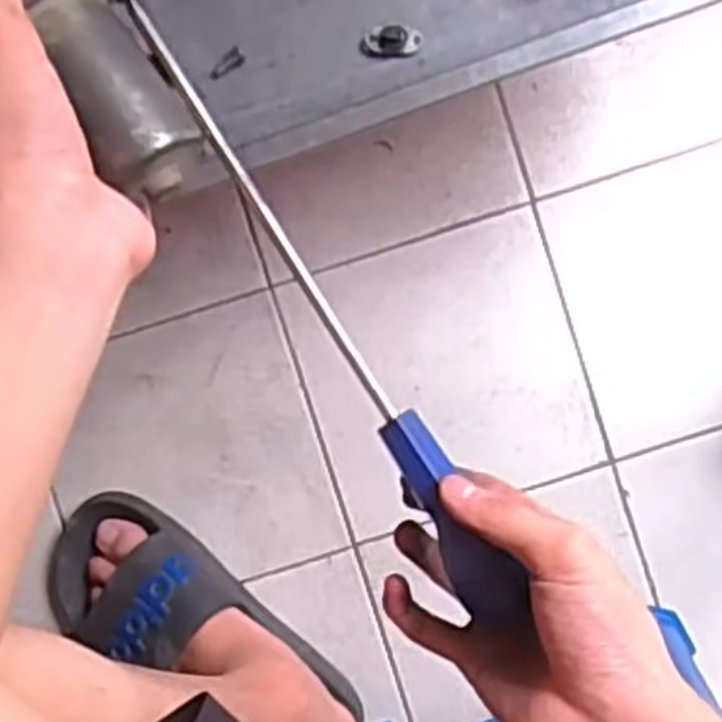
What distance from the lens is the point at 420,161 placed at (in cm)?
75.8

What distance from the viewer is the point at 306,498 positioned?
2.472ft

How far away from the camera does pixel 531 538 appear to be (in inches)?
14.40

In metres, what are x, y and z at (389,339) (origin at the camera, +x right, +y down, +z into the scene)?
(0.021, -0.014, 0.752)

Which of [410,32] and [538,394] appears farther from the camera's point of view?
[538,394]

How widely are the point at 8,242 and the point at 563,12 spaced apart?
0.342 m

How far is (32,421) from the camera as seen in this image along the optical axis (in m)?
0.336

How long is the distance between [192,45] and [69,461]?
0.334 m

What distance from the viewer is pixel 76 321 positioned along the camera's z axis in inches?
13.97

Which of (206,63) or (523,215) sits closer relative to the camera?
(206,63)

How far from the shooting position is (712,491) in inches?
29.00

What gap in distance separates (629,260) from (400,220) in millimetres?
171

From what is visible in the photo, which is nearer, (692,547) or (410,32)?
(410,32)

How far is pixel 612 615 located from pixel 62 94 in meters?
0.267

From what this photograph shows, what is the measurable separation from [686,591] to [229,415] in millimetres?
363

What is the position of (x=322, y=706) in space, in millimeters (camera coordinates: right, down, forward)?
(-26, 235, 672)

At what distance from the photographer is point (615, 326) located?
0.749 meters

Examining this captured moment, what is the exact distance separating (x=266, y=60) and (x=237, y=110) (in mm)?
32

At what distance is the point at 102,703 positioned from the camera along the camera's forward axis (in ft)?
1.535

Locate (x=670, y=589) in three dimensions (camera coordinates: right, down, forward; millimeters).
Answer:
(229, 169, 731)

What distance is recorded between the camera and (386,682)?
0.738 m
